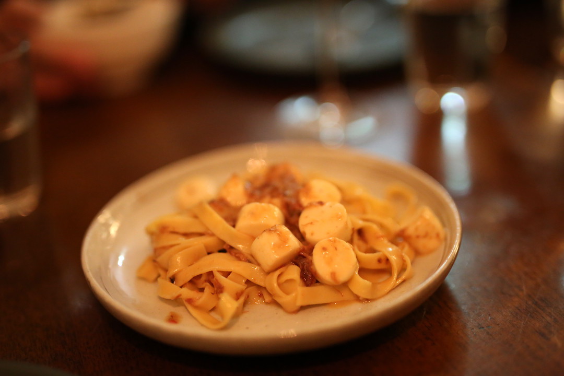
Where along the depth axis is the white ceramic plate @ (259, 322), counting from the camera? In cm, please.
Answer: 44.6 centimetres.
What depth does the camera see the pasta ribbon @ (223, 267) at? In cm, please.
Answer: 47.4 centimetres.
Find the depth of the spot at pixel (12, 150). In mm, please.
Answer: 604 millimetres.
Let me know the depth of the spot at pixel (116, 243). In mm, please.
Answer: 523 millimetres.
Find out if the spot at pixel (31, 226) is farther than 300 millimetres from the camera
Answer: Yes.
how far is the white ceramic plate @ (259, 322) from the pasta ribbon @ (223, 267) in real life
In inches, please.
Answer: 1.8 inches.
